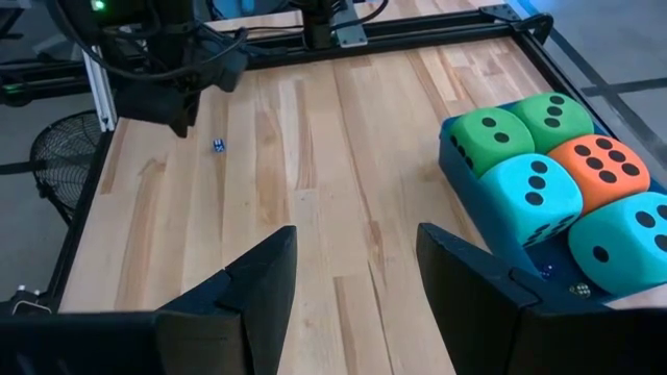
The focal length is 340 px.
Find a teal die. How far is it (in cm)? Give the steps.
Pixel: (532, 188)
Edges: (512, 157), (558, 232)
Size in pixels = sqrt((558 - 512)^2 + (232 - 157)^2) = 88 px
Physical size ≈ 9.4 cm
Depth = focal length * physical size / size in pixels = 340 * 9.4 / 88 = 36.3 cm
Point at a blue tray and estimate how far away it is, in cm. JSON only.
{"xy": [547, 253], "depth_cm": 38.5}
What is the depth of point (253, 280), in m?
0.07
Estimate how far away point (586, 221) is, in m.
0.35
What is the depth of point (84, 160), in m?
1.03
